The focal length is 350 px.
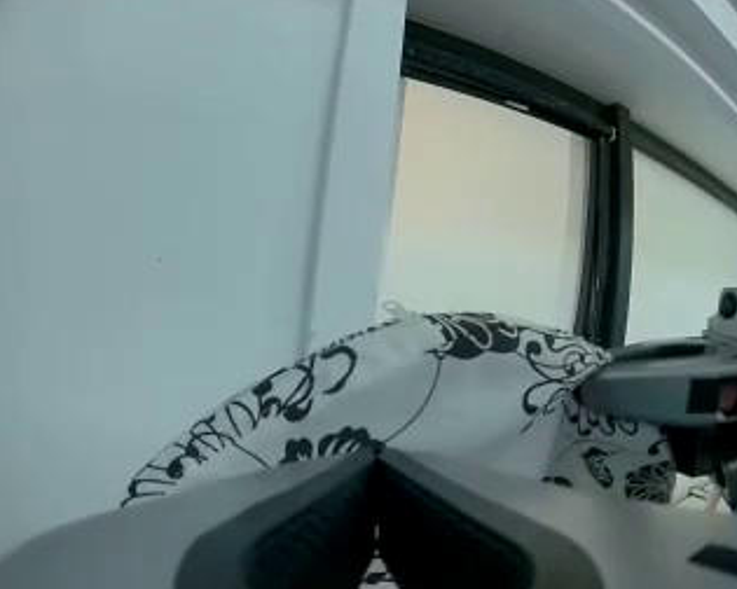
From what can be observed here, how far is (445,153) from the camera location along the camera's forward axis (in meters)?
0.930

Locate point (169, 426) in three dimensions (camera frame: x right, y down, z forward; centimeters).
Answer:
(-28.5, 19.3, 45.7)

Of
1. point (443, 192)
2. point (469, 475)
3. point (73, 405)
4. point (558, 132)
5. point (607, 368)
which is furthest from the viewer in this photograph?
point (558, 132)

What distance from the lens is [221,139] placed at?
17.87 inches

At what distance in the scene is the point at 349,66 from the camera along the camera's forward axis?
1.582ft

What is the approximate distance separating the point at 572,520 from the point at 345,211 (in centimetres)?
46.9

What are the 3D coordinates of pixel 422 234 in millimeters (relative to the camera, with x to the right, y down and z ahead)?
(144, -159, 926)

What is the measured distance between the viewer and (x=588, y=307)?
3.514 ft

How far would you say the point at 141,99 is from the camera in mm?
416

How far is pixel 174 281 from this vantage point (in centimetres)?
45.0

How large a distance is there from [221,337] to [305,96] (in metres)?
0.377

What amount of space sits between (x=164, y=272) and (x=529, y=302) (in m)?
0.989

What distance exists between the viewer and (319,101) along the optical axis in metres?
0.488

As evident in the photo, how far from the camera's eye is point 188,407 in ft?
1.522

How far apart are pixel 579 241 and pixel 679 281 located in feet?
2.333

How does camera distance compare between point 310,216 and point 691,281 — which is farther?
point 691,281

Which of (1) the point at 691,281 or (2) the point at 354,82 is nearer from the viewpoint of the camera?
(2) the point at 354,82
